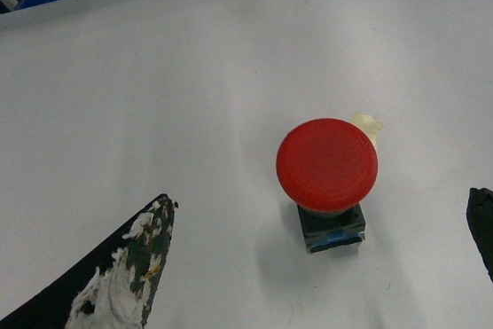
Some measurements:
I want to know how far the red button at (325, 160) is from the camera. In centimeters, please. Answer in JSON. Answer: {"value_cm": 13.0}
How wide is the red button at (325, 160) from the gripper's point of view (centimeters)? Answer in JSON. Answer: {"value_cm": 3.7}
